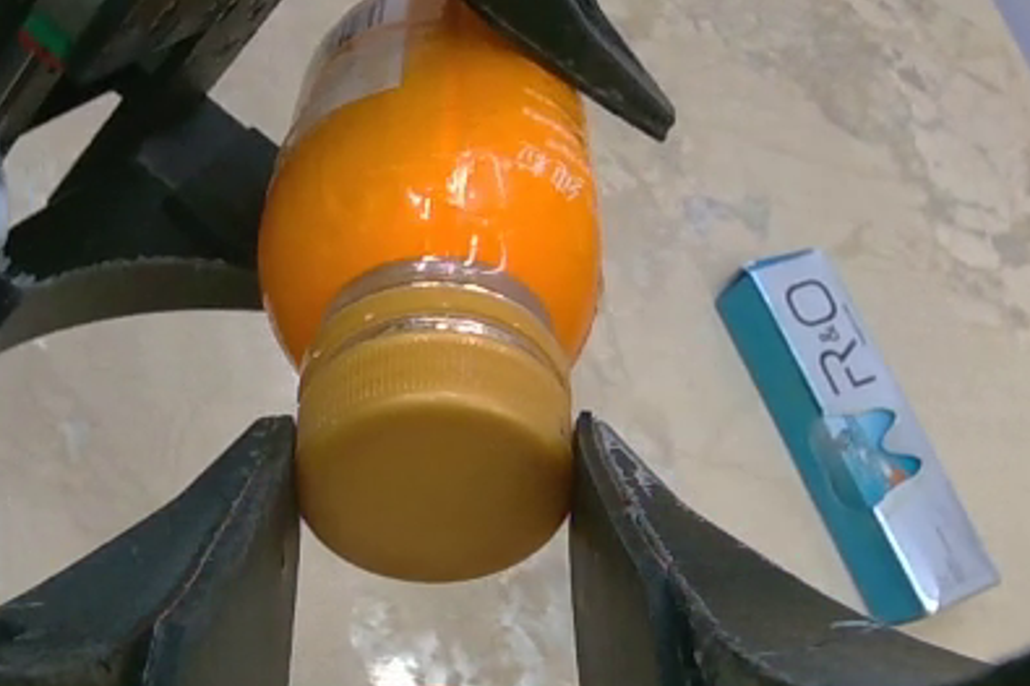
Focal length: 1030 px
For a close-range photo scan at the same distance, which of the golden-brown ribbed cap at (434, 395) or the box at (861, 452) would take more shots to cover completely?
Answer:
the box
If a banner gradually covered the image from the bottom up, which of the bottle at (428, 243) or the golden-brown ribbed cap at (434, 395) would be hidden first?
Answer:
the golden-brown ribbed cap
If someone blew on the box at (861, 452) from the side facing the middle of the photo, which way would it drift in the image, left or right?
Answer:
right
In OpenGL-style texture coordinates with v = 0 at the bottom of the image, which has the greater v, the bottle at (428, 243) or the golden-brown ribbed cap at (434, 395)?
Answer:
the bottle
